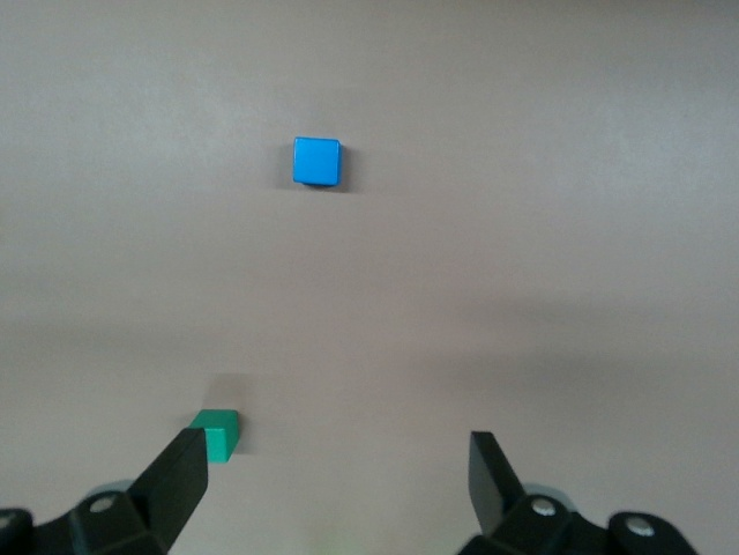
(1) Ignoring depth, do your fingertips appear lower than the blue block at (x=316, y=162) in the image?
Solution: Yes
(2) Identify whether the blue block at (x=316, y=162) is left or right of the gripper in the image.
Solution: Left
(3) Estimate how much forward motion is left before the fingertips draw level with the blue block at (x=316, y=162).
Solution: Around 348 mm
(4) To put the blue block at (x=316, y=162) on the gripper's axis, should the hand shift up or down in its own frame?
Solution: Up
